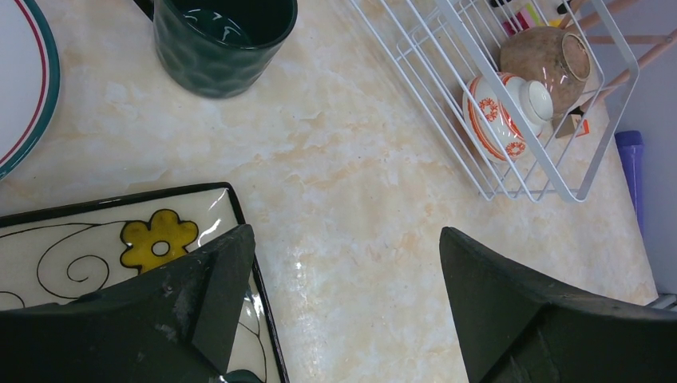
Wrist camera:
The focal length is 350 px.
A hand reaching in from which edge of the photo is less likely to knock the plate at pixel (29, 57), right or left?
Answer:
right
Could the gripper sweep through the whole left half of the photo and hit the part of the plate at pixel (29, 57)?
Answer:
yes
